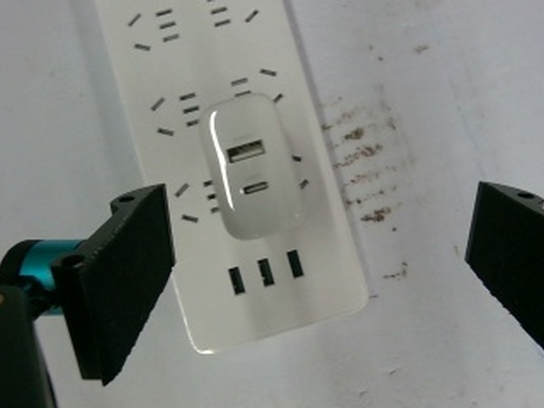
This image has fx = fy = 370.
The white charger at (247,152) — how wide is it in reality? Somewhere near 38 millimetres.
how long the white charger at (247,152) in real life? I'd say 64 millimetres.
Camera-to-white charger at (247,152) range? Estimated at 170 millimetres.
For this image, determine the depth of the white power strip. Looks like 172 millimetres.
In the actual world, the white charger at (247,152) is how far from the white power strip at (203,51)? It's about 52 millimetres.
